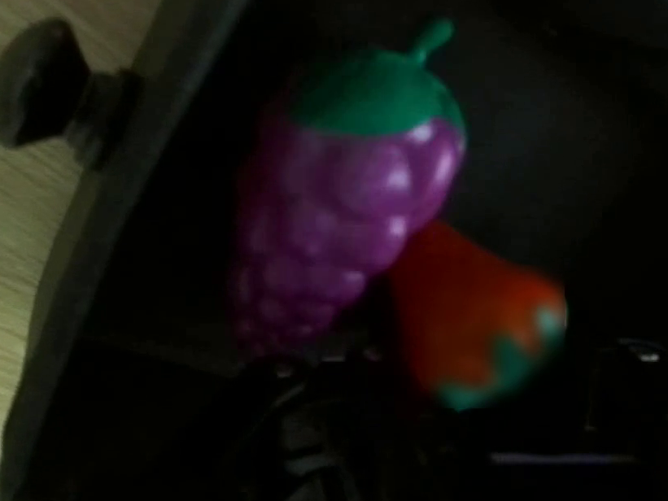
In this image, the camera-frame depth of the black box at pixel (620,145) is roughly 0.18 meters.
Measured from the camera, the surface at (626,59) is 0.15 meters away.
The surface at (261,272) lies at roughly 0.13 meters from the camera.
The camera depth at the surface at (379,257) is 0.12 meters.
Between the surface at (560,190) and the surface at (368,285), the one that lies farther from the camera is the surface at (560,190).
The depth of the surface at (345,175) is 0.12 meters.
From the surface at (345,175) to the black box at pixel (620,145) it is 0.11 meters.
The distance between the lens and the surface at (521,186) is 0.18 meters.
